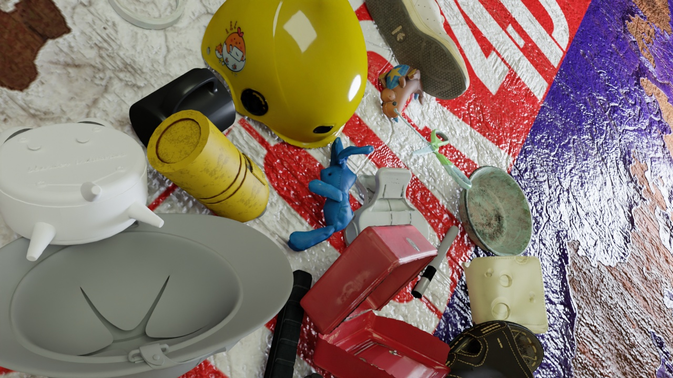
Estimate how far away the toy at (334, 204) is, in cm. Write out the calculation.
Opposite edges: (339, 137), (298, 251)
Physical size: about 15.5 cm
Size in the image = sqrt((339 - 298)^2 + (251 - 137)^2) = 121 px
Focal length: about 480 px
Distance from the camera = focal length * physical size / size in the image = 480 * 15.5 / 121 = 61.5 cm
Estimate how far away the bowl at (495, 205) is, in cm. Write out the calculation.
Opposite edges: (495, 166), (495, 254)
Physical size: about 14.6 cm
Size in the image = 254 - 166 = 88 px
Distance from the camera = focal length * physical size / size in the image = 480 * 14.6 / 88 = 79.6 cm
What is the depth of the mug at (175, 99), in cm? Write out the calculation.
Opposite edges: (140, 140), (226, 89)
Physical size: about 11.1 cm
Size in the image = sqrt((226 - 140)^2 + (140 - 89)^2) = 100 px
Distance from the camera = focal length * physical size / size in the image = 480 * 11.1 / 100 = 53.3 cm
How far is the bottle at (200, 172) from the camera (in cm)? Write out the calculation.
Opposite edges: (158, 125), (266, 207)
Physical size: about 14.8 cm
Size in the image = sqrt((266 - 158)^2 + (207 - 125)^2) = 136 px
Distance from the camera = focal length * physical size / size in the image = 480 * 14.8 / 136 = 52.2 cm
